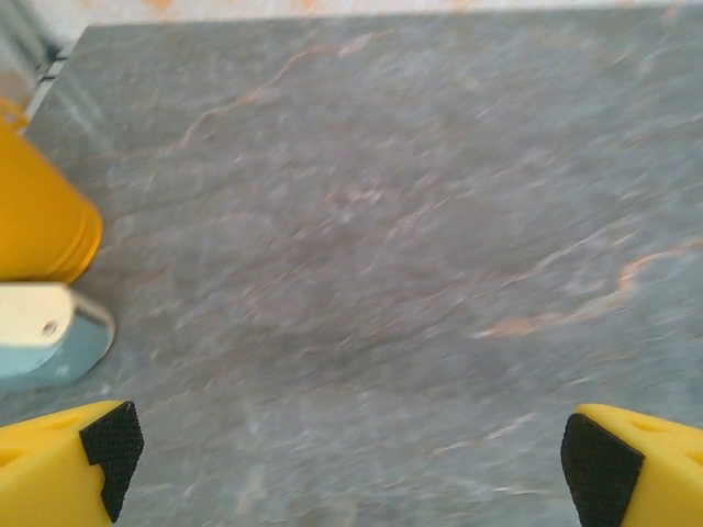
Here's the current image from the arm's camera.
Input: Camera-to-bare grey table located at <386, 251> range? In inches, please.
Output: 11 in
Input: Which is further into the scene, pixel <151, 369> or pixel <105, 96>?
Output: Pixel <105, 96>
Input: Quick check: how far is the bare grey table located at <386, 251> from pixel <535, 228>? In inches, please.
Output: 4 in
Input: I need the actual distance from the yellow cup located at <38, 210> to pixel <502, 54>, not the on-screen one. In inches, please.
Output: 14 in
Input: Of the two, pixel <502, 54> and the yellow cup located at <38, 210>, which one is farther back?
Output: Pixel <502, 54>
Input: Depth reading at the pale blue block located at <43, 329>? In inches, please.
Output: 9 in
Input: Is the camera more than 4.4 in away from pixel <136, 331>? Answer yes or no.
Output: Yes
